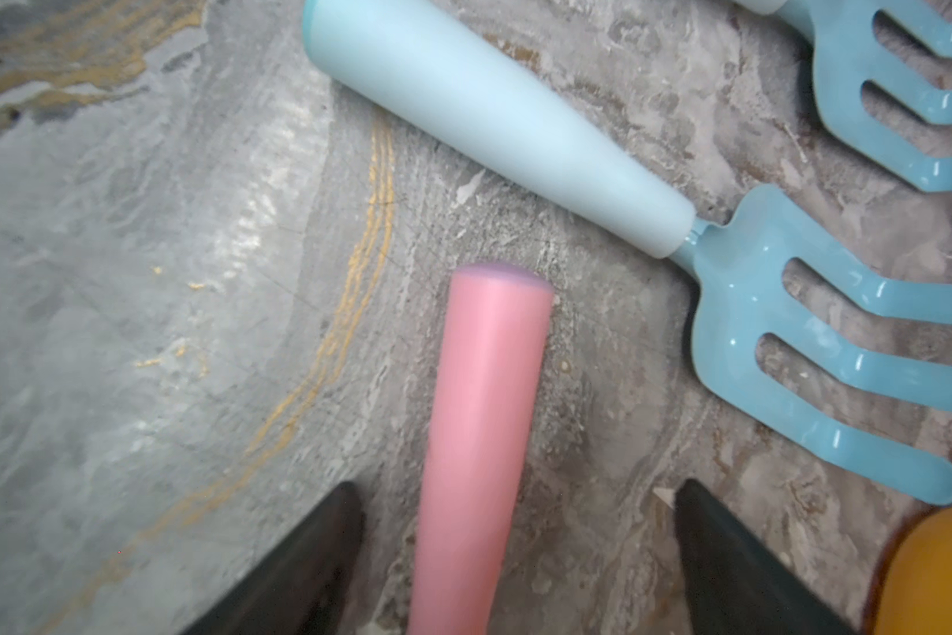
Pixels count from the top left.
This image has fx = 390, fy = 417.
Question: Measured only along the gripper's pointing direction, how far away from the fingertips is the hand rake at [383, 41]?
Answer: Close to 3.6 cm.

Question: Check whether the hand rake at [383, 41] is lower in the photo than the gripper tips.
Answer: No.

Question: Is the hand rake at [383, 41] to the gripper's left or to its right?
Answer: The hand rake at [383, 41]? left.

